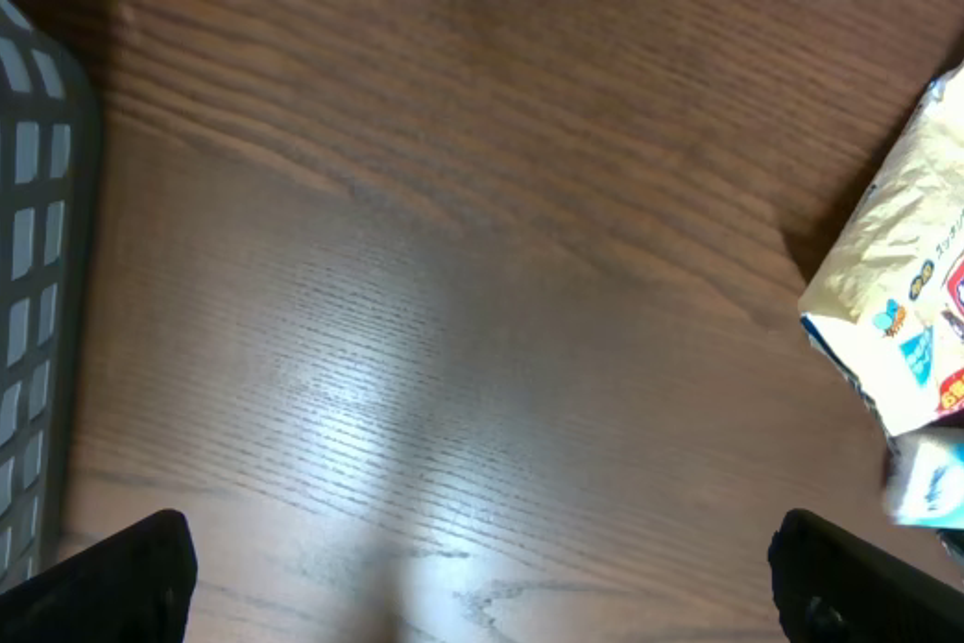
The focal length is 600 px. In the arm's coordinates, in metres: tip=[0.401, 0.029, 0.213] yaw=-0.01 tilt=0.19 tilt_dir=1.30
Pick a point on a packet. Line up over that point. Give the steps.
Packet: pixel (935, 292)
Going straight down, the gripper lands at: (453, 285)
Offset right in the image: about 0.216 m
Offset up in the image: about 0.006 m
Image right, in the arm's axes = (cos(yaw), sin(yaw)) = (cos(-0.01), sin(-0.01)) = (1.000, -0.010)
Image up, in the arm's axes = (-sin(yaw), cos(yaw)) = (0.010, 1.000)
Move = offset right * image right + offset up * image up = 0.216 * (1.000, -0.010) + 0.006 * (0.010, 1.000) = (0.216, 0.004) m
Target = tip + move = (0.401, 0.029) + (0.216, 0.004) = (0.617, 0.033) m
Length of the move = sqrt(0.216^2 + 0.004^2) = 0.216 m
Lined up to begin with (within 0.02 m)? 0.216 >= 0.02, so no
